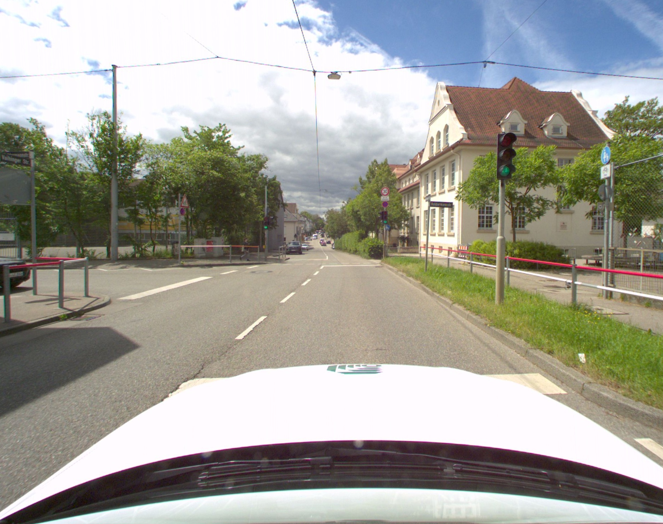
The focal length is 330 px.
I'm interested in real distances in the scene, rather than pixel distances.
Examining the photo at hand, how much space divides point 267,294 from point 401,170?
58918mm

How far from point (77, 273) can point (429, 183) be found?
30.0 m

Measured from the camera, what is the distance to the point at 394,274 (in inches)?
554

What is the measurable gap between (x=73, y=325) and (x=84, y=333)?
857 millimetres

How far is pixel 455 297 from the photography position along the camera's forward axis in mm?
7296

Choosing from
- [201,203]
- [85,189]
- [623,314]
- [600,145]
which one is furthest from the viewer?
[201,203]

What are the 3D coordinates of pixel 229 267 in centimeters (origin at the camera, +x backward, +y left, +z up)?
(-1824, 536, -24)

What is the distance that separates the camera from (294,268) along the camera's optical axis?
17606mm

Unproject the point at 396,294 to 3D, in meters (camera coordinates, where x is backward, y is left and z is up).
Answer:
(-9.10, -1.78, -0.85)

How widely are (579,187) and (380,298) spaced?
14.5 meters

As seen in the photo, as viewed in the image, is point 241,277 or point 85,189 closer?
point 241,277

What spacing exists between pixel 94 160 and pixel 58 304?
1479 centimetres

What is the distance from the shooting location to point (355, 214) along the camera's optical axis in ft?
106

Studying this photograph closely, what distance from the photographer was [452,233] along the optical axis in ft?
94.3

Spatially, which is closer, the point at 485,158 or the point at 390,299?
the point at 390,299

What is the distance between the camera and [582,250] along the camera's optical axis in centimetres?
2728

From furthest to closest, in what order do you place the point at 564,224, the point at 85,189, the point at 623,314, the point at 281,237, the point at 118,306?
1. the point at 281,237
2. the point at 564,224
3. the point at 85,189
4. the point at 118,306
5. the point at 623,314

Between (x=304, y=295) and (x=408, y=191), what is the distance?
165 ft

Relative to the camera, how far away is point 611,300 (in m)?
7.40

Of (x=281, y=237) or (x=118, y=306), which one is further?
(x=281, y=237)

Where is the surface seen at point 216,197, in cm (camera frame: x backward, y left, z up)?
(-2888, 973, 553)

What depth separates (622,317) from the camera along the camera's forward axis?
590 cm

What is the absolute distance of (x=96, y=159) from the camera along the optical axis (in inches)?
742
